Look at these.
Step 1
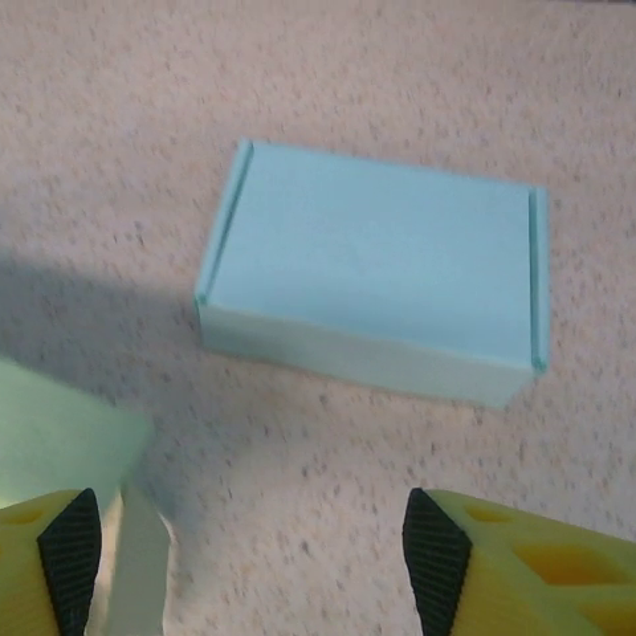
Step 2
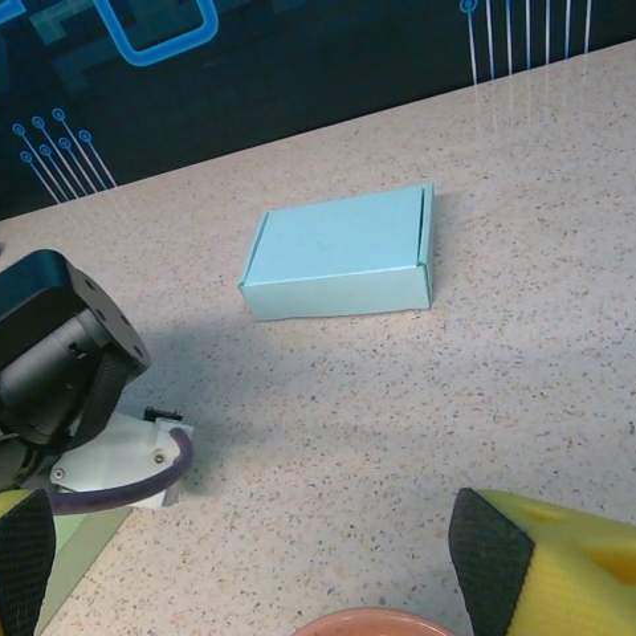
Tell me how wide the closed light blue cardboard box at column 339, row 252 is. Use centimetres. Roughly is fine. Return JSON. {"value_cm": 15}
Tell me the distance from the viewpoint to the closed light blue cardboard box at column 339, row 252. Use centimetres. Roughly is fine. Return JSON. {"value_cm": 42}
